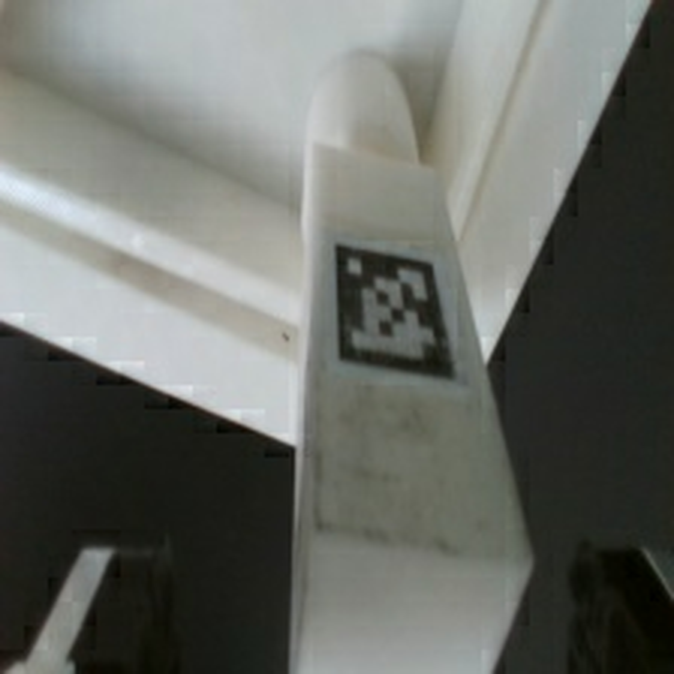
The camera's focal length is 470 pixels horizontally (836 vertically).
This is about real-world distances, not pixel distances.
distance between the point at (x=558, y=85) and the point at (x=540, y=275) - 6cm
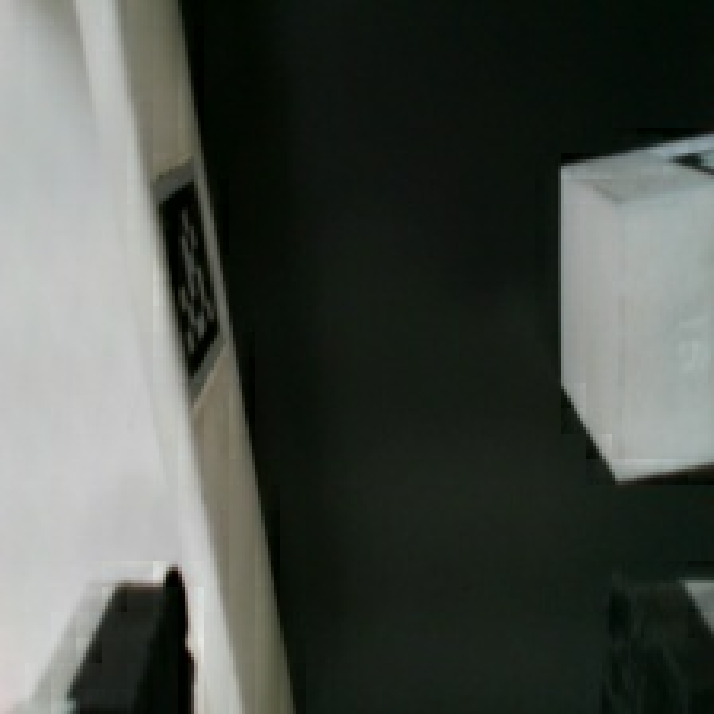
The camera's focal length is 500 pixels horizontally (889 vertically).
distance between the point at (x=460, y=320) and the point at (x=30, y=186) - 10cm
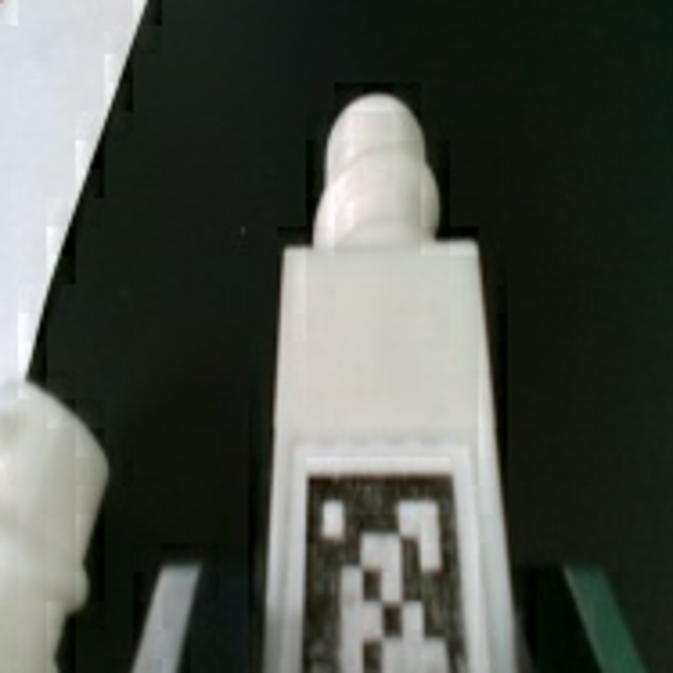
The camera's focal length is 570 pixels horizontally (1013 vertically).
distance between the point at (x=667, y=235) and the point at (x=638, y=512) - 4cm
